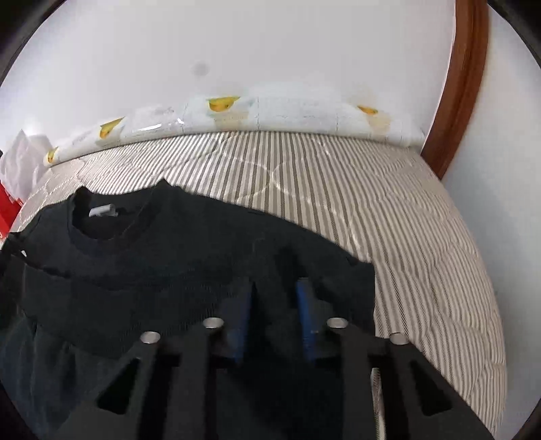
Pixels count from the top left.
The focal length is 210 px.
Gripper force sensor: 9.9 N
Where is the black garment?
The black garment is on the beige striped surface.
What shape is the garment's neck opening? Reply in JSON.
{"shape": "rounded"}
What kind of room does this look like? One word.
Bedroom
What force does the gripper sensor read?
The gripper force sensor reads 9.9 N.
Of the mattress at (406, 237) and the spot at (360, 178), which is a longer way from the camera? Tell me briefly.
That would be the spot at (360, 178).
